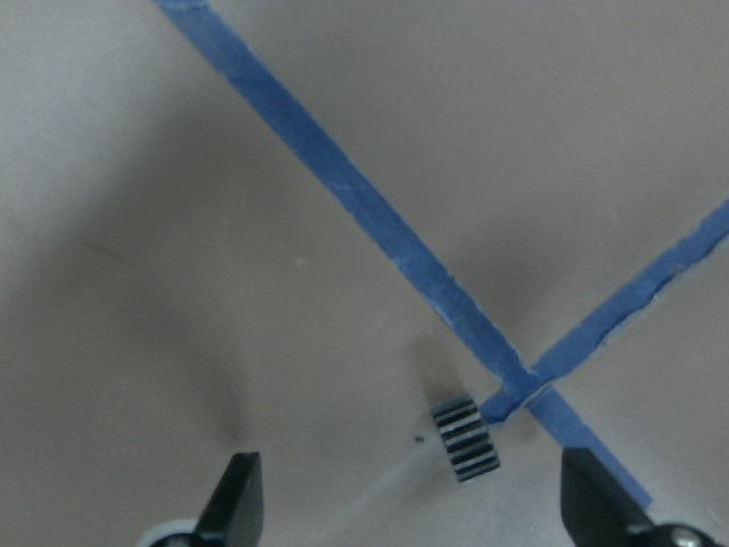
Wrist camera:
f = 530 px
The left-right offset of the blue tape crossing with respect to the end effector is 1.3 inches to the right.
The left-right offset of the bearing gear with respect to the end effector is 0.6 inches to the right.
